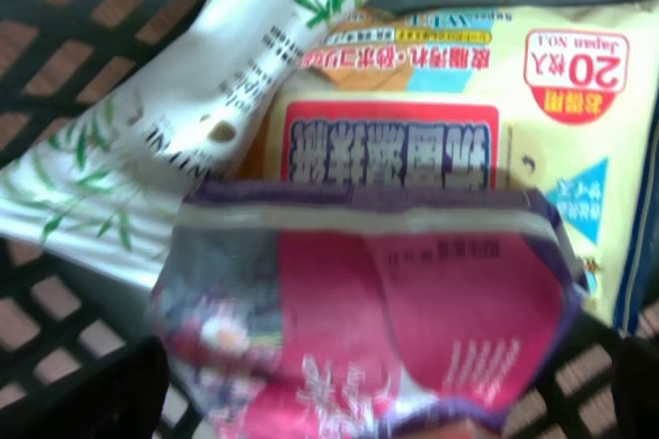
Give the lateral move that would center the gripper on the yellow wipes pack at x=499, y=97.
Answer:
4.3 cm right
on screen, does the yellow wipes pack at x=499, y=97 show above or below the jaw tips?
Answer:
above
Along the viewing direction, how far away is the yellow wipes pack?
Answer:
15.3 cm
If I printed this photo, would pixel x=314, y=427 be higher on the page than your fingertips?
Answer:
no
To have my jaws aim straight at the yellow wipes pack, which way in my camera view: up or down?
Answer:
up
